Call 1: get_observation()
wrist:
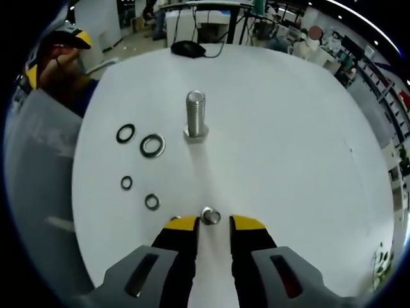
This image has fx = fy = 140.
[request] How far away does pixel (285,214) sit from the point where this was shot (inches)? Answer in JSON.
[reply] {"answer_in": 5.7}
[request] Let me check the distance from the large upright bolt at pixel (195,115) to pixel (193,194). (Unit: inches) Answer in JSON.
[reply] {"answer_in": 3.4}
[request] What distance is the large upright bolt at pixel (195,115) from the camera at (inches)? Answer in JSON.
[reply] {"answer_in": 5.4}
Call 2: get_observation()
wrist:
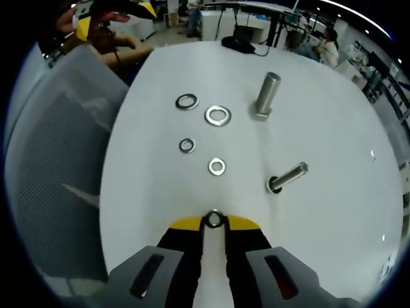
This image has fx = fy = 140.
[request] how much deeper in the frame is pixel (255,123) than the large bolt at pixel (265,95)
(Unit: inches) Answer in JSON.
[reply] {"answer_in": 1.2}
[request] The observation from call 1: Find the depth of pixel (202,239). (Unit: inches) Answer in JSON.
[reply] {"answer_in": 5.1}
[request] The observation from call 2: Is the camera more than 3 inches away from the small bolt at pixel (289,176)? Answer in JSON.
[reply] {"answer": true}
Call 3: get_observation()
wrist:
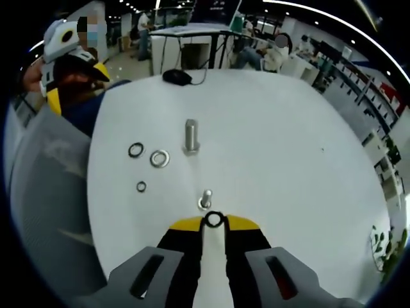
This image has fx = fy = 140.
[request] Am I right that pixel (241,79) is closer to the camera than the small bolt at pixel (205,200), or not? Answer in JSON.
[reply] {"answer": false}
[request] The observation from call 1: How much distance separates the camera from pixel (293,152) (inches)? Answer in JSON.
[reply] {"answer_in": 7.3}
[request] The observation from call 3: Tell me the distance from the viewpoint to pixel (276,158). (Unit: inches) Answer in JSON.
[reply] {"answer_in": 10.5}
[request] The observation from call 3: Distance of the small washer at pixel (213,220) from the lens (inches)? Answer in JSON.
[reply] {"answer_in": 7.3}
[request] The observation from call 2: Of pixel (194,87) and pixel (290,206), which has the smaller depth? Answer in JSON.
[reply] {"answer": "pixel (290,206)"}
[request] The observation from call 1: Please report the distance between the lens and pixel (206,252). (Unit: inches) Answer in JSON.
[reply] {"answer_in": 4.8}
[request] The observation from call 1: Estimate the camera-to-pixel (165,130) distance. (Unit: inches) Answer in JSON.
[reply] {"answer_in": 7.2}
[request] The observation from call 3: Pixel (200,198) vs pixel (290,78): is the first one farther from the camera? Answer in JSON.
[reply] {"answer": false}
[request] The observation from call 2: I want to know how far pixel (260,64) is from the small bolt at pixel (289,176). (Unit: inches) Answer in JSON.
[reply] {"answer_in": 11.5}
